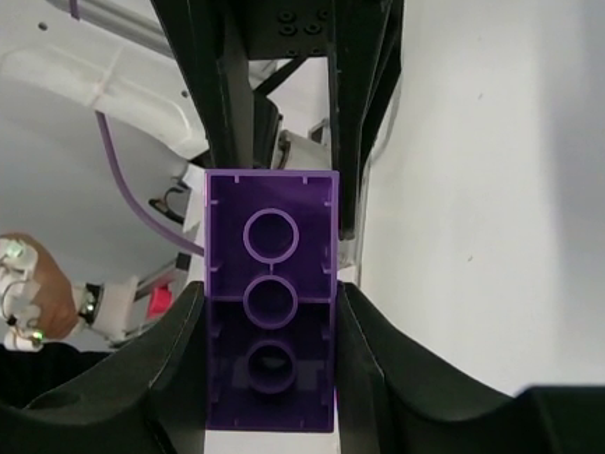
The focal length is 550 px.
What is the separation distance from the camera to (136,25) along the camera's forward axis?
86.0cm

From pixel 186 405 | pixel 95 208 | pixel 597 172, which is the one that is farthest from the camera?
pixel 95 208

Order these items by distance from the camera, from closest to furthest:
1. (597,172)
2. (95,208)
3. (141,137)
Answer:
1. (597,172)
2. (141,137)
3. (95,208)

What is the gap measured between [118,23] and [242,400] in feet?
2.822

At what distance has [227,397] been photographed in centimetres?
13.0

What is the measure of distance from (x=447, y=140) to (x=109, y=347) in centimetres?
105.5

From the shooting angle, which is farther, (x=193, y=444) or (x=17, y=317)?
(x=17, y=317)

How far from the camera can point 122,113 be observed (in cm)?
46.1

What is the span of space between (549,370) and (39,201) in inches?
64.36

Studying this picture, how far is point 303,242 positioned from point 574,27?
33.8 cm

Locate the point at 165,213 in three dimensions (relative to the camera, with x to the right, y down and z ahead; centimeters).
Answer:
(-41.6, -4.3, 165.6)

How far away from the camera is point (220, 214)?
13.1 cm

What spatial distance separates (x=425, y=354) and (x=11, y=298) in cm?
108.7

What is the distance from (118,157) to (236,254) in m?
1.393

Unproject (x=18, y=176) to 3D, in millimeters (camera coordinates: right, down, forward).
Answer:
(-804, -143, 1520)

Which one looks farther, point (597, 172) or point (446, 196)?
point (446, 196)

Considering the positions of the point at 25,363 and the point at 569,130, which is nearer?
the point at 569,130

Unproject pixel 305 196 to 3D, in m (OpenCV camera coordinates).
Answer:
(0.001, -0.007, 0.131)

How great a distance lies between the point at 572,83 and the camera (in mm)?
364

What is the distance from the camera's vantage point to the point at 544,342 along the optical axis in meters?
0.325

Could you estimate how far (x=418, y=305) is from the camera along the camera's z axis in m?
0.430

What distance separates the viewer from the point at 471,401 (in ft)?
0.230

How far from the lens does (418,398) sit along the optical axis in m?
0.072
